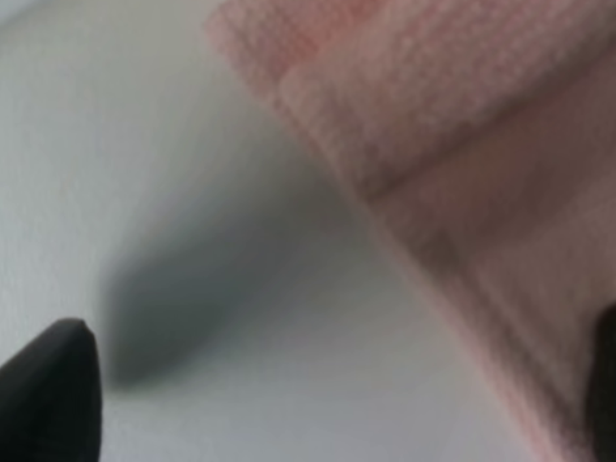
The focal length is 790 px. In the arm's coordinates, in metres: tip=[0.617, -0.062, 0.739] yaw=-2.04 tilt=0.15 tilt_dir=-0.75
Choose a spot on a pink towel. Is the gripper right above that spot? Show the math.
Pink towel: at (527, 138)
Spot straight below the gripper: (337, 341)
Error right in the image ~ 0.027 m
Error up in the image ~ 0.033 m
Image right, in the arm's axes = (cos(yaw), sin(yaw)) = (cos(-2.04), sin(-2.04)) = (-0.452, -0.892)
Image up, in the arm's axes = (-sin(yaw), cos(yaw)) = (0.892, -0.452)
Move = error right * image right + error up * image up = 0.027 * (-0.452, -0.892) + 0.033 * (0.892, -0.452) = (0.017, -0.039) m
New position = tip + move = (0.617, -0.062) + (0.017, -0.039) = (0.634, -0.101) m
Length of the move = sqrt(0.017**2 + (-0.039)**2) = 0.043 m
Lined up (within 0.02 m)? 0.043 >= 0.02, so no
